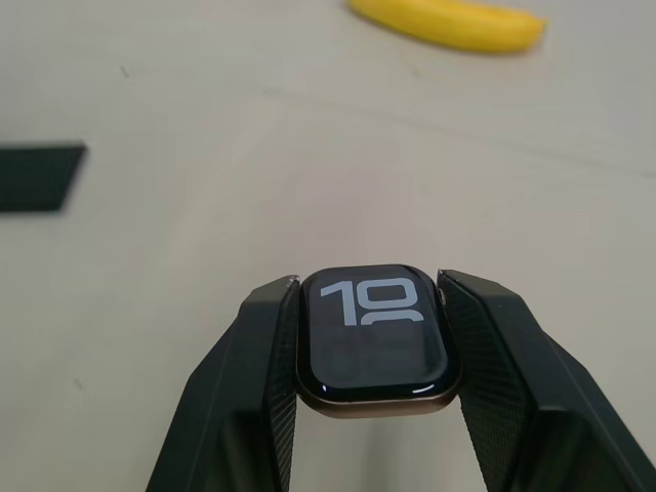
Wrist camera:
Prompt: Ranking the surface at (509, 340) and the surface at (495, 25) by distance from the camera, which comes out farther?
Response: surface at (495, 25)

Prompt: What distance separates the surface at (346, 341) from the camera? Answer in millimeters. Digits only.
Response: 84

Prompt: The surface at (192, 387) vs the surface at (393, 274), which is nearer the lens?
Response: surface at (192, 387)

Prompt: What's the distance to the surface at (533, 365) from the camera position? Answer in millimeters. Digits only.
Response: 60

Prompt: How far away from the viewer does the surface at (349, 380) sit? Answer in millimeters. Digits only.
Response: 78

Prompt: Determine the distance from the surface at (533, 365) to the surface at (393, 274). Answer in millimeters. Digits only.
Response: 42

